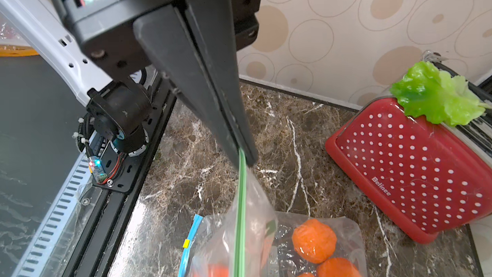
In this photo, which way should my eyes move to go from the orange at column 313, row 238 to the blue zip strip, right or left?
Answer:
left
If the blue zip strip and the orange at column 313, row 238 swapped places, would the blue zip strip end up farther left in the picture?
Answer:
no
